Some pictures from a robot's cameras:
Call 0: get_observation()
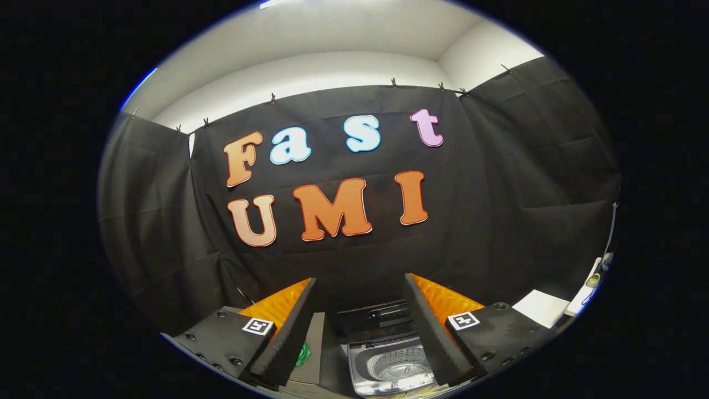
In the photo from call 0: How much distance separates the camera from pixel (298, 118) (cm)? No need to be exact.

Close to 90 centimeters.

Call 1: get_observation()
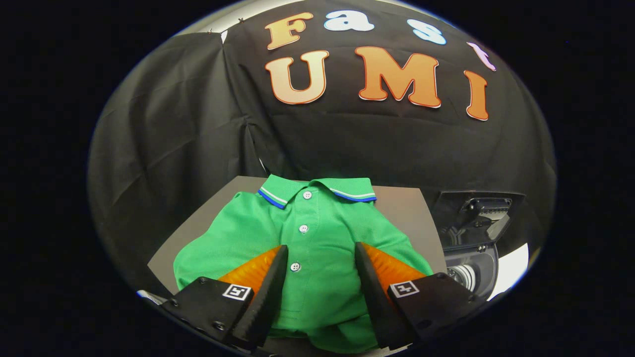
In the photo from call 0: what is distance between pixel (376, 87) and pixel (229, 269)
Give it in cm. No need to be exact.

My estimate is 168 centimeters.

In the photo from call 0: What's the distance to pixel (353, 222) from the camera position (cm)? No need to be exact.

Maybe 93 centimeters.

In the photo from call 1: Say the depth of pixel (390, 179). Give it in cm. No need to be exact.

Depth: 84 centimeters.

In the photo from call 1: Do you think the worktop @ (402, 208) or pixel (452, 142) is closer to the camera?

The closer one is the worktop @ (402, 208).

